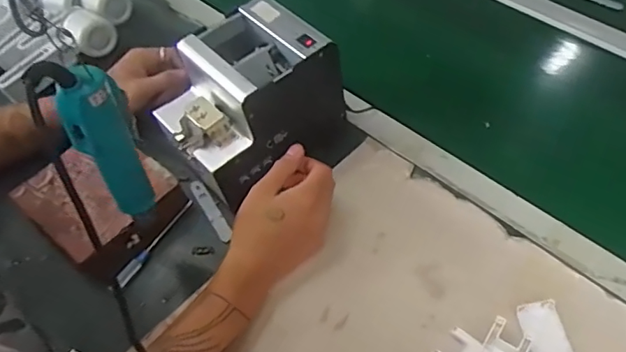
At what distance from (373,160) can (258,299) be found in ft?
0.722

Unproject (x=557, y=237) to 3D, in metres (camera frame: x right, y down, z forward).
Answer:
(0.267, 0.068, 0.544)

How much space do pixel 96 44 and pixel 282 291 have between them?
0.494 metres

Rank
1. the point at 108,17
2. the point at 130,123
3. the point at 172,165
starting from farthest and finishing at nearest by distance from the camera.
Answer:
the point at 108,17 > the point at 172,165 > the point at 130,123

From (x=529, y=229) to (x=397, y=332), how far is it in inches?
7.33

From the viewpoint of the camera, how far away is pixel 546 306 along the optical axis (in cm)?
49.5

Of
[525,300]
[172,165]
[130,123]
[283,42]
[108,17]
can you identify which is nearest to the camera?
[130,123]

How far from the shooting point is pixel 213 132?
1.914ft

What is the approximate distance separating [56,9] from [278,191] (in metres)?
0.522

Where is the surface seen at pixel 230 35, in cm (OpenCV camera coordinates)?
(-9.3, -16.2, 62.4)

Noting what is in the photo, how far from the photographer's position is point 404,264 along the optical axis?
0.555 meters

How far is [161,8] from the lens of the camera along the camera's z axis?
0.916 m

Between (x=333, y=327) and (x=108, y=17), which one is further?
(x=108, y=17)

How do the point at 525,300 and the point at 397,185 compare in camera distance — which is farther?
the point at 397,185

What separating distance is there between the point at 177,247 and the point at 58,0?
1.517ft

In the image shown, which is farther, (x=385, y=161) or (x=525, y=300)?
(x=385, y=161)

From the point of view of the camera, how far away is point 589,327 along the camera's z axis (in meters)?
0.484

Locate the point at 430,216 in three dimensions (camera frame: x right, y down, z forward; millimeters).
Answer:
(132, 46, 580)

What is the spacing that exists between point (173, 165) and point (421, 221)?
1.006ft

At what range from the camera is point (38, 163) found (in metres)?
0.685

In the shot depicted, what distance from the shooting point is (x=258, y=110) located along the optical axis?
21.73 inches

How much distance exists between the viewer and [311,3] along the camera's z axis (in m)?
1.450

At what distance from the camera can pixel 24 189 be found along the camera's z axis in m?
0.629
